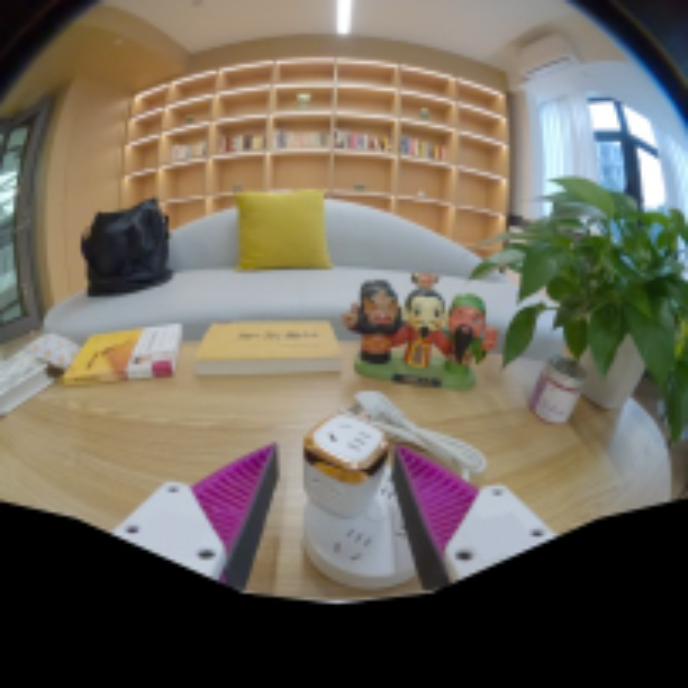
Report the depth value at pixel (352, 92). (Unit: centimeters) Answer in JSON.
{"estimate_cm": 191.9}
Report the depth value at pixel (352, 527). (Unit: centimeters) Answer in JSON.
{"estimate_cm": 16.8}
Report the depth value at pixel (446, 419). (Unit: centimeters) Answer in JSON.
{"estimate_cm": 32.2}
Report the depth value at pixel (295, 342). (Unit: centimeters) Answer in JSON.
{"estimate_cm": 42.6}
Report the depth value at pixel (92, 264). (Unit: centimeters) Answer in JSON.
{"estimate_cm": 74.0}
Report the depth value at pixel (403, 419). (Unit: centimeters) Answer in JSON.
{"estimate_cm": 28.1}
